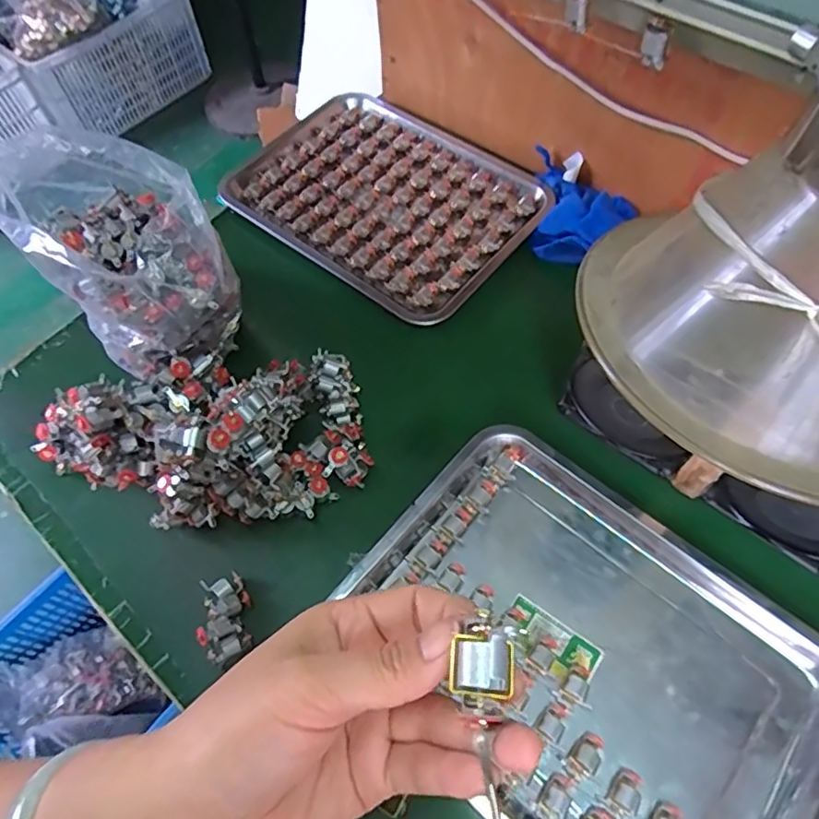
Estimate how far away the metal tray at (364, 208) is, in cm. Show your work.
Endpoints: (284, 133), (496, 269)
Actual span ≈ 31.0 cm
Apparent span = √((496 − 284)² + (269 − 133)²) = 252 px
Focal length ≈ 590 px
Depth = focal length × actual span ÷ apparent span = 590 × 31.0 ÷ 252 = 72.6 cm
